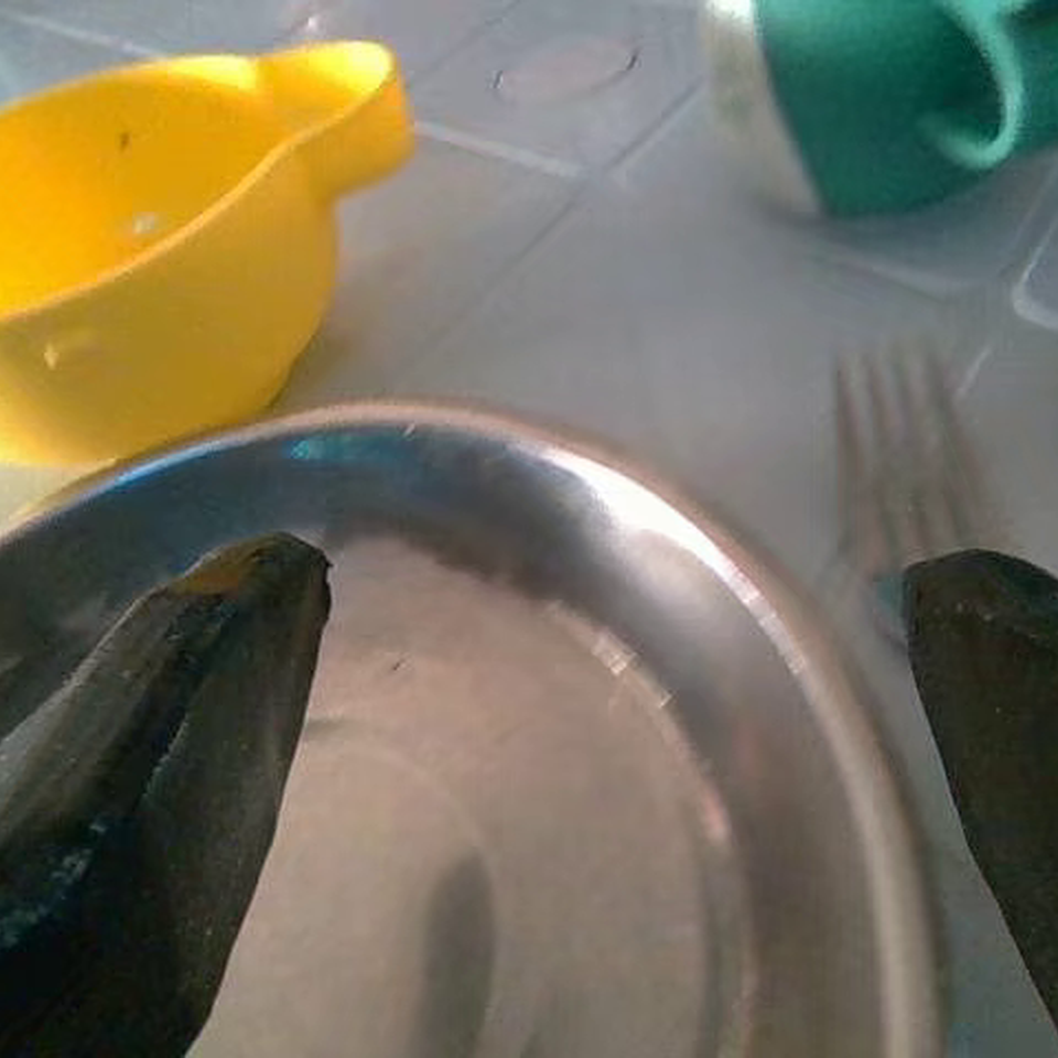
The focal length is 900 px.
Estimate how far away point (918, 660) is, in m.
0.099
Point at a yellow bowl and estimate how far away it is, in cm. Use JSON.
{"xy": [82, 296], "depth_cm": 14.4}
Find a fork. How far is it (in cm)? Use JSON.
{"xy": [913, 501], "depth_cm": 15.0}
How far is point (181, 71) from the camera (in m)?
0.207
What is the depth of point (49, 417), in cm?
15.8
